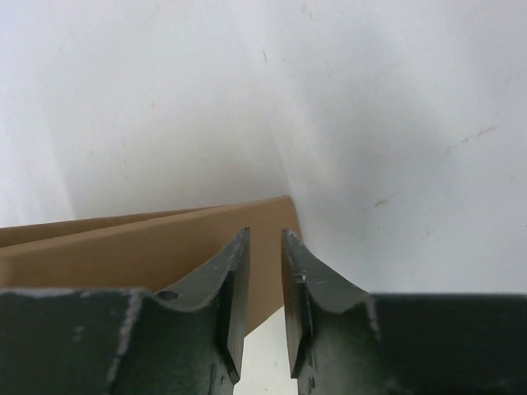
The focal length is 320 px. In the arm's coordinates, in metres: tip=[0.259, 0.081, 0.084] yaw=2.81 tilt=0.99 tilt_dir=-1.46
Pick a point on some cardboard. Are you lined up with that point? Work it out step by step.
Cardboard: pixel (149, 251)
Spot straight below the gripper: (327, 222)
Error right in the picture ≈ -0.015 m
Error up in the picture ≈ -0.001 m
Picture right, in the arm's axes = (cos(yaw), sin(yaw)) = (cos(2.81), sin(2.81)) = (-0.946, 0.326)
Picture up, in the arm's axes = (-sin(yaw), cos(yaw)) = (-0.326, -0.946)
Move = error right * picture right + error up * picture up = -0.015 * (-0.946, 0.326) + (-0.001) * (-0.326, -0.946) = (0.015, -0.004) m
Target = tip + move = (0.259, 0.081) + (0.015, -0.004) = (0.274, 0.077) m
Distance to move = sqrt(0.015^2 + (-0.004)^2) = 0.016 m
Lined up (within 0.02 m)? 0.016 < 0.02, so yes
